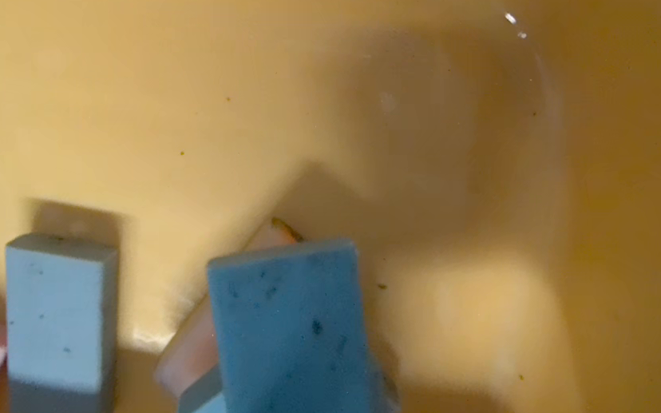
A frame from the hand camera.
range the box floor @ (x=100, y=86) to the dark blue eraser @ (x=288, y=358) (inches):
3.1
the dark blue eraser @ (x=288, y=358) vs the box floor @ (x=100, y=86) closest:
dark blue eraser
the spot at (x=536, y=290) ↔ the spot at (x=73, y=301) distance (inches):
4.3
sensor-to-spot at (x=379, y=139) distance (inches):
5.0
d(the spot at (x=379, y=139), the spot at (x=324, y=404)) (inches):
2.3
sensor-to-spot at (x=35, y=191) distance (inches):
5.2
